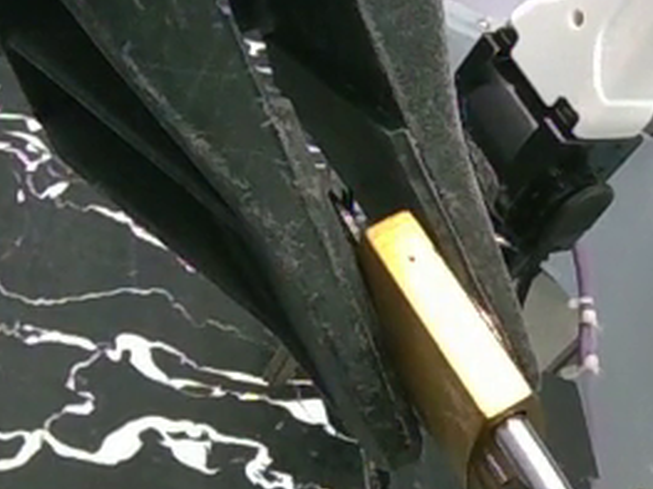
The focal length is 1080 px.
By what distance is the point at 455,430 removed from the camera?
0.139 metres

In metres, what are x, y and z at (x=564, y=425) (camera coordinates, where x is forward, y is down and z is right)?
(0.559, 0.096, 0.126)

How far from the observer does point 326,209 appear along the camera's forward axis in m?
0.142

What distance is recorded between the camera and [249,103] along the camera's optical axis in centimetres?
13.5

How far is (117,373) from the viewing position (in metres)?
0.459

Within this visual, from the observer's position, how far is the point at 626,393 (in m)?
0.602

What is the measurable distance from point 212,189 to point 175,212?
0.074 feet

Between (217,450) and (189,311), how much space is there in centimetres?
7.1

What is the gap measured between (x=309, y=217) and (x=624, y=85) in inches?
14.04

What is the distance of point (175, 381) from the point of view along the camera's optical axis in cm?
46.8

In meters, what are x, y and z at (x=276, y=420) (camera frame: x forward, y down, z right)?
(0.478, 0.077, -0.020)

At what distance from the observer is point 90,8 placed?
0.127 meters

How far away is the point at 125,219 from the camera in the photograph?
0.517 m

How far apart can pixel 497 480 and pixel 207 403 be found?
0.344 m

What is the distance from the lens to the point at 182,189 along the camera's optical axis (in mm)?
166

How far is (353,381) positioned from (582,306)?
0.508 m

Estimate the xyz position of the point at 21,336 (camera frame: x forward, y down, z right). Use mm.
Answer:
(452, 37, -114)
